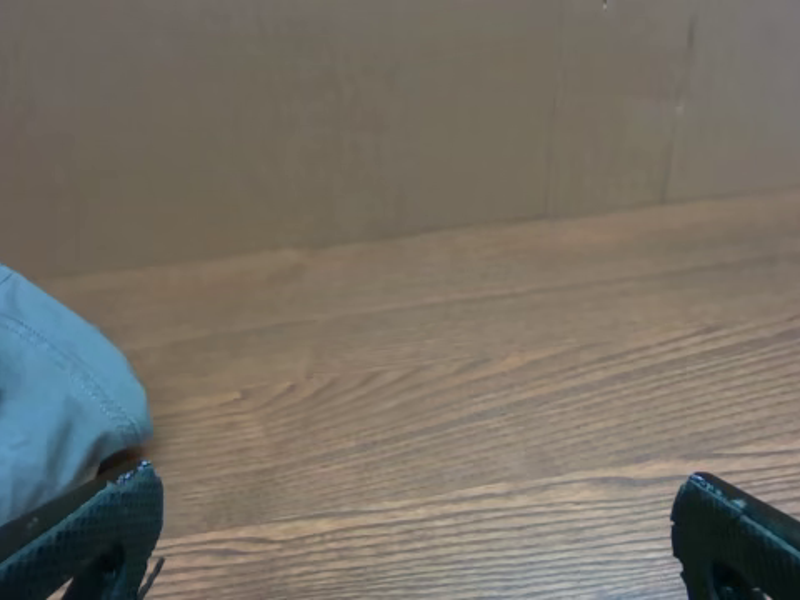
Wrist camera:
<question>what's the side-to-side gap from the fingers to the grey garment at x=65, y=415
In meters, please. Round it. Just the number. Count right as positive.</question>
<answer>-0.19</answer>
<question>camera to the grey garment at x=65, y=415 distance pls
In meters, please. Round it. Just the number.</question>
<answer>0.29</answer>
